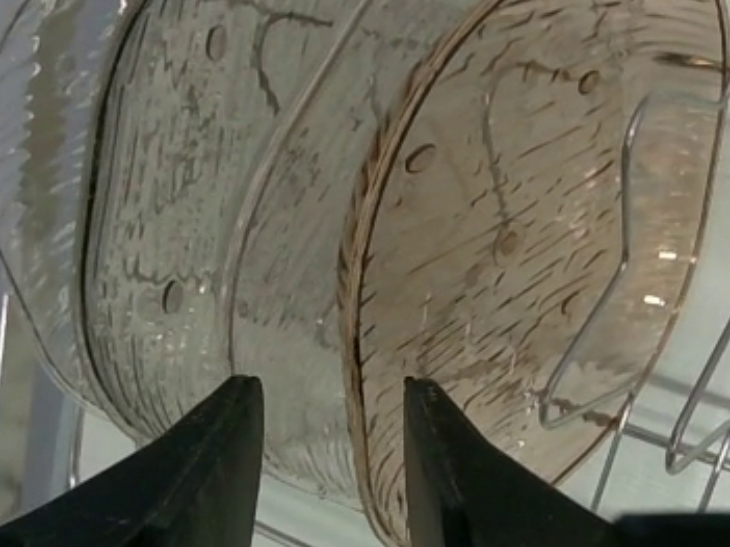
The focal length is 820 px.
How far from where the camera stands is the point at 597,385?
0.842ft

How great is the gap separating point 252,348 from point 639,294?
0.449 feet

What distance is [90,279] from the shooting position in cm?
17.2

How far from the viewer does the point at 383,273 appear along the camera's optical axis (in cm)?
16.3

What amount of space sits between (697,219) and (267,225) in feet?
0.47

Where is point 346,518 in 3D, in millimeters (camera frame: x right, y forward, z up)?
(-7, 317, -97)

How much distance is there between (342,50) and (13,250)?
3.44 inches

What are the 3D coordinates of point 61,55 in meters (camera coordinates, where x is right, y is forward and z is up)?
(-0.063, 0.169, 0.045)

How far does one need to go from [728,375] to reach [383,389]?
13.4cm

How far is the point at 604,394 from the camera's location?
258 millimetres

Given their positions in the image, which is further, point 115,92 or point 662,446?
point 662,446

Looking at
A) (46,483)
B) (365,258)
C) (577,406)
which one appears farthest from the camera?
(46,483)

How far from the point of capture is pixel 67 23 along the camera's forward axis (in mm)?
170

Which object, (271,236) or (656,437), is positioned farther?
(656,437)

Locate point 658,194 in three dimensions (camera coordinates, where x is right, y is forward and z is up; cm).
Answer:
(8.5, 23.8, 2.3)

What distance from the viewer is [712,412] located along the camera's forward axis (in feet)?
0.83

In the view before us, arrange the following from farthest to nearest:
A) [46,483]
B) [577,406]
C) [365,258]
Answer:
[46,483] → [577,406] → [365,258]

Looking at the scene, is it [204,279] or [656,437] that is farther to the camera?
[656,437]

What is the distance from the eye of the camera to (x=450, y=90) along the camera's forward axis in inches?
6.16

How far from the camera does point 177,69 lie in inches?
6.54

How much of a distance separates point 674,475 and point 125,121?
20.1 centimetres

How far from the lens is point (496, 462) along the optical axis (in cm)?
9.9

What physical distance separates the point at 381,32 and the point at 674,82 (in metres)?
0.10
